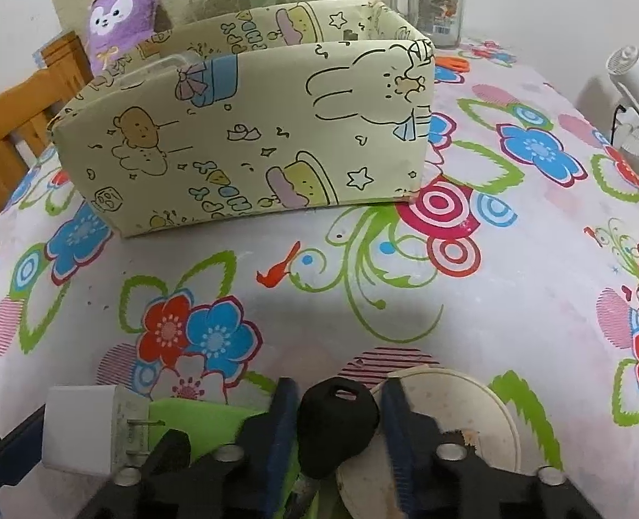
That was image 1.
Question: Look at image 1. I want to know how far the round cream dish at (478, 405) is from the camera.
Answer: around 4.5 in

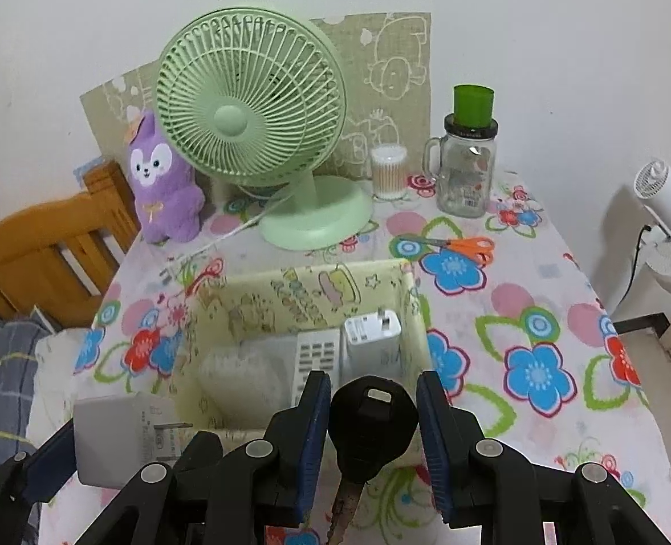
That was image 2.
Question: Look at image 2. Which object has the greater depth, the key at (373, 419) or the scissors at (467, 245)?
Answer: the scissors

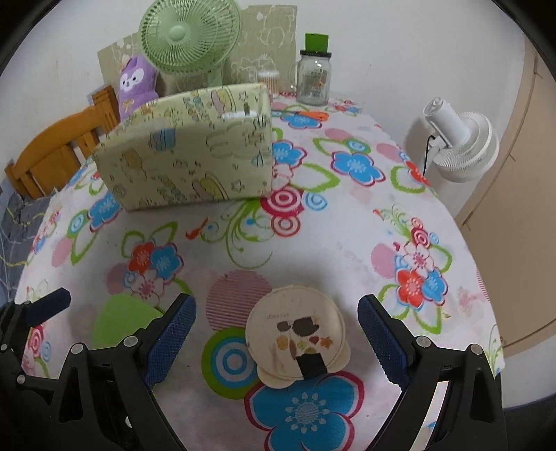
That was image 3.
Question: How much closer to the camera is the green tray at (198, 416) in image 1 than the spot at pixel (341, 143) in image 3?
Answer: 7.7 in

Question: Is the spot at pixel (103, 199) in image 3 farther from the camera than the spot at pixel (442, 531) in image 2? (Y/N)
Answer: Y

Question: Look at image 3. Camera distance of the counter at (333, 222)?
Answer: around 8.6 in

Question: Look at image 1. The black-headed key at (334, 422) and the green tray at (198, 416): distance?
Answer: around 2.4 in

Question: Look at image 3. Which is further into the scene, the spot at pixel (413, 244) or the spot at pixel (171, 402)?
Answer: the spot at pixel (413, 244)

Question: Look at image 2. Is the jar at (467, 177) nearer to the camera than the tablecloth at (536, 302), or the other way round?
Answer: the tablecloth

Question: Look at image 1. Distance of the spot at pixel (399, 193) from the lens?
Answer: around 7.2 in

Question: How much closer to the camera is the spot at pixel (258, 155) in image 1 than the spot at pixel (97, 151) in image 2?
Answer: 14.7 in

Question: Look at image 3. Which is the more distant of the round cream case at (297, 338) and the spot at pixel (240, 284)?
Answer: the spot at pixel (240, 284)

